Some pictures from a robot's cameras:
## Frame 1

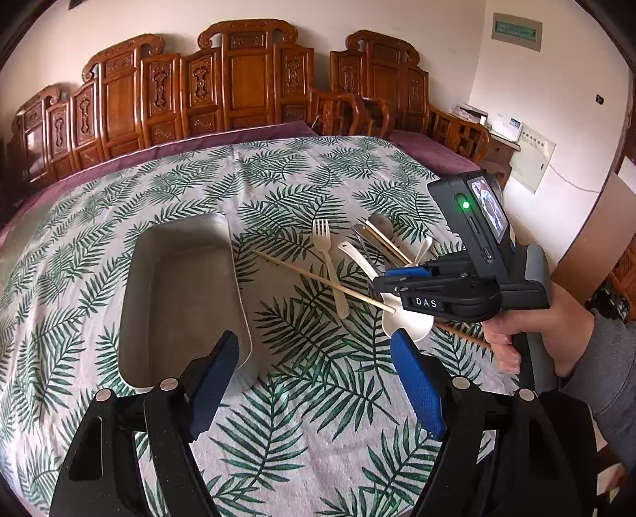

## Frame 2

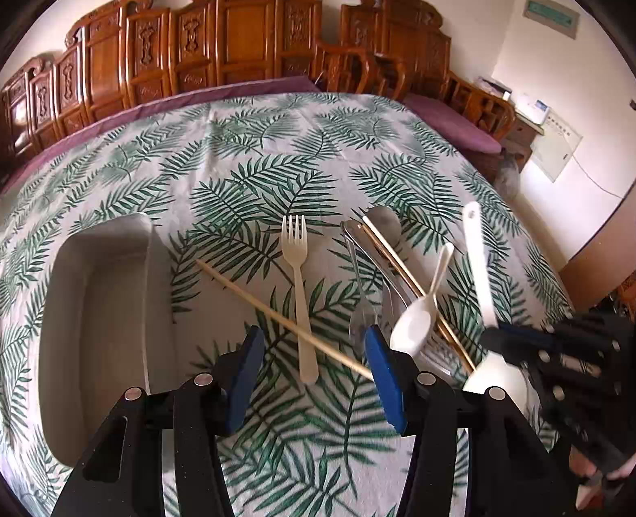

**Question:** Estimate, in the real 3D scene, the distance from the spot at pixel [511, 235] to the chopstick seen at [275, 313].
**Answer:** 14.8 in

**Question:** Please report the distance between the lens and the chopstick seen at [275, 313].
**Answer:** 7.4 in

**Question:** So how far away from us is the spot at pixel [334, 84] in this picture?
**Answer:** 31.2 in

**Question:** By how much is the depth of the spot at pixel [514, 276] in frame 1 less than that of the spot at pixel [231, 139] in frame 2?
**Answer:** 8.9 in

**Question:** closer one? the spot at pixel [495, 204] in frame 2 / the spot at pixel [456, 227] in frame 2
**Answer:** the spot at pixel [456, 227] in frame 2

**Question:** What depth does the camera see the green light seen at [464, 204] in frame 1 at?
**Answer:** 5.7 in

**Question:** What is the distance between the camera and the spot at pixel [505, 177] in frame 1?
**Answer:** 54.6 in

